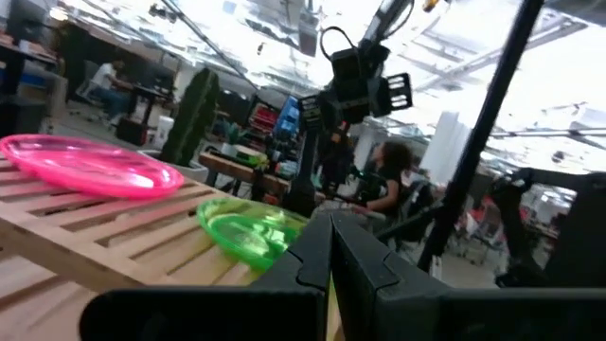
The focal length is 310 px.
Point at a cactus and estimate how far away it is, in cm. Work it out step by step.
Location: (194, 119)
Opposite edges: (178, 112), (210, 124)
Size in pixels = sqrt((210 - 178)**2 + (124 - 112)**2) = 34 px
Physical size ~ 6.8 cm
Distance from the camera = focal length * physical size / size in pixels = 310 * 6.8 / 34 = 62.0 cm
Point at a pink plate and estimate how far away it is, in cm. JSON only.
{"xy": [44, 151], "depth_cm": 30.6}
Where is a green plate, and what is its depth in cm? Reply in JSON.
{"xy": [253, 228], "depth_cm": 31.4}
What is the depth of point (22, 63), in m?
3.40
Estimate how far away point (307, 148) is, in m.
0.81
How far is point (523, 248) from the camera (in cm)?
77.7
